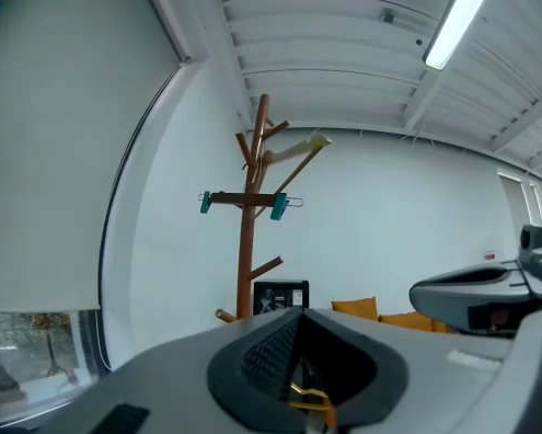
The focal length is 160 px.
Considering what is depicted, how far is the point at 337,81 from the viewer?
1357 millimetres

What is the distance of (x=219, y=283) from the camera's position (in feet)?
4.188

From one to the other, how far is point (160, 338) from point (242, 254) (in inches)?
28.18

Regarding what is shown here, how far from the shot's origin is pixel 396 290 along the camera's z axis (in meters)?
1.179

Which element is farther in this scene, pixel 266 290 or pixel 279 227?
pixel 279 227

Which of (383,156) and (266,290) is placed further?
(383,156)

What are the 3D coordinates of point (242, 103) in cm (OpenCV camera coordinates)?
(-32.7, -119.3, 158.1)

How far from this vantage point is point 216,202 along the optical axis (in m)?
0.443

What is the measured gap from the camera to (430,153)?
1.514 metres

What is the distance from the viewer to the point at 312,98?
1597mm

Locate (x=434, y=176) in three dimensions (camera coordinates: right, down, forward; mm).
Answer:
(1961, -534, 1424)

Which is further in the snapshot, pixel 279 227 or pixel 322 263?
pixel 279 227

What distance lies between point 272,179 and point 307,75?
3.749ft

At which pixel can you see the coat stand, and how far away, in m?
[248, 242], 0.394 m

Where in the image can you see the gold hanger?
(310, 395)

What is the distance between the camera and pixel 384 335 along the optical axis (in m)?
0.051

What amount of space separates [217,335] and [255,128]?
530mm

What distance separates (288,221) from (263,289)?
708 mm

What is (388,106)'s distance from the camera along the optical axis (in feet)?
4.777
